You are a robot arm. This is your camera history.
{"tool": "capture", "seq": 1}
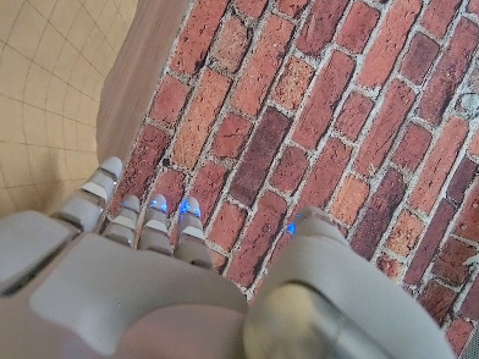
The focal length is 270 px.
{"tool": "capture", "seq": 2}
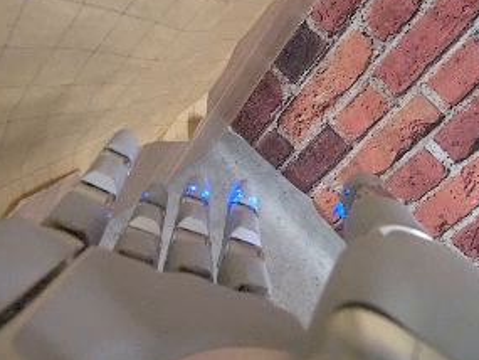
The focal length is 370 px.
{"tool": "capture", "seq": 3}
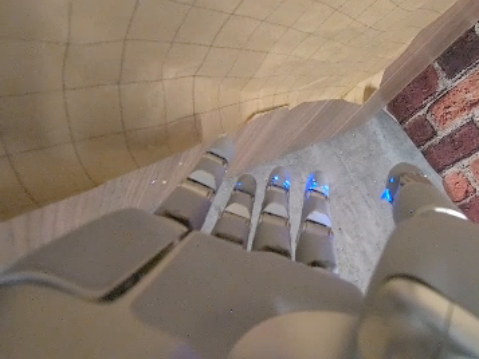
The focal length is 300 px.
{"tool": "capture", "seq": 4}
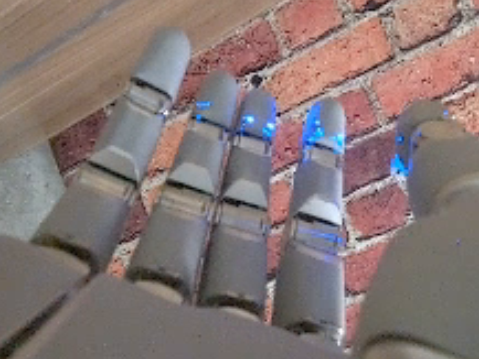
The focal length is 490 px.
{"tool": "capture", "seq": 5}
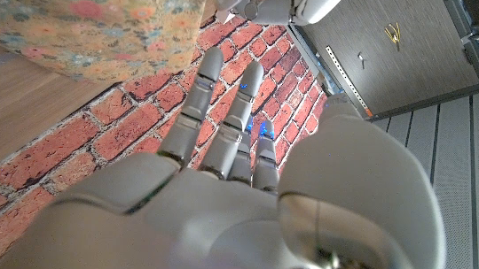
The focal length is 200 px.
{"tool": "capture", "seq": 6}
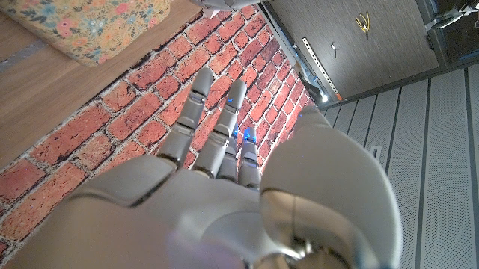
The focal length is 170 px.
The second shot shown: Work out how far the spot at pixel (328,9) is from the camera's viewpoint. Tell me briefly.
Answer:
I'd say 0.614 m.
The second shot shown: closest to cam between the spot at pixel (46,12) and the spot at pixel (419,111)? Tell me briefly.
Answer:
The spot at pixel (46,12) is in front.
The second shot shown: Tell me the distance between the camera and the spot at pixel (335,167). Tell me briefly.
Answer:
Somewhere near 0.681 m.
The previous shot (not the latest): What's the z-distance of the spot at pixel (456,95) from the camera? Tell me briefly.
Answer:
Its depth is about 1.497 m.
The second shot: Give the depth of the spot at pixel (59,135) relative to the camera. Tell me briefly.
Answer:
I'd say 0.245 m.
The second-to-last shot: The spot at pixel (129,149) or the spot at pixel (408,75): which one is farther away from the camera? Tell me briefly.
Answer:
The spot at pixel (408,75), it's more distant.
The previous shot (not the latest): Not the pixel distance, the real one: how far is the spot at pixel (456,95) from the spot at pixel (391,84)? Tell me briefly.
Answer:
approx 0.483 m
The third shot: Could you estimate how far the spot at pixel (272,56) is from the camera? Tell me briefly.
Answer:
I'd estimate 0.233 m.
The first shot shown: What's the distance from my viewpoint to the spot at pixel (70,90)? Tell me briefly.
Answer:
0.205 m.
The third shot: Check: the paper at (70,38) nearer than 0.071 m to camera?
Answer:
no
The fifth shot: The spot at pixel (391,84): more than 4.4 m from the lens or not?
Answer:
no
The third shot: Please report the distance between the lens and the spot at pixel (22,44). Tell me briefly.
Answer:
It's 0.142 m away.
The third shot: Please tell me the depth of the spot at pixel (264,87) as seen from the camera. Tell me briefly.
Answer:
The spot at pixel (264,87) sits about 0.277 m away.
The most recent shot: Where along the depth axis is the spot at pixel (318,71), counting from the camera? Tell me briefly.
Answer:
About 2.118 m from the camera.
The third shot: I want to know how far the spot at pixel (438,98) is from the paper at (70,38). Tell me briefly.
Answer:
Around 0.659 m.
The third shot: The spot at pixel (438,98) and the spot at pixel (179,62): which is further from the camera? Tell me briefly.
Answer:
The spot at pixel (438,98) is more distant.
